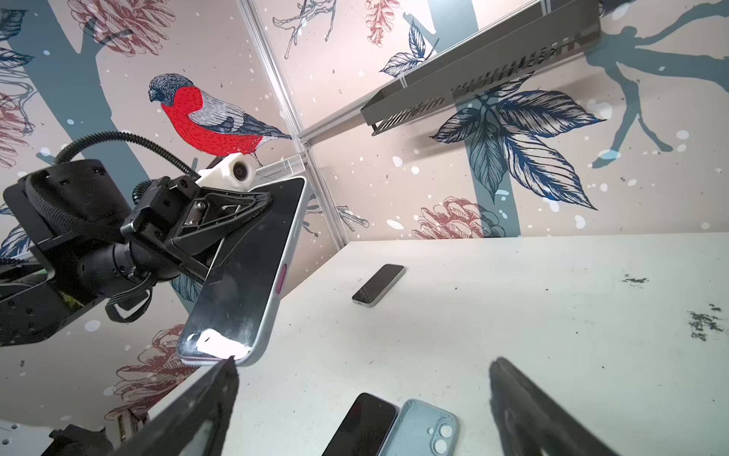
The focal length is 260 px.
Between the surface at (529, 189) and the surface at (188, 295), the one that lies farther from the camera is the surface at (188, 295).
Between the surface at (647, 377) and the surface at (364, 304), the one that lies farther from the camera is the surface at (364, 304).
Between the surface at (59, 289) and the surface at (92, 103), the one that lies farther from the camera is the surface at (92, 103).
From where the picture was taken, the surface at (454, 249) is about 676 millimetres away.
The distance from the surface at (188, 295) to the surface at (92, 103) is 466 millimetres.
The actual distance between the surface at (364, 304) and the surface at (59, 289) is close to 475 millimetres.
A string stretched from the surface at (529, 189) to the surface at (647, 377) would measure 382 millimetres.
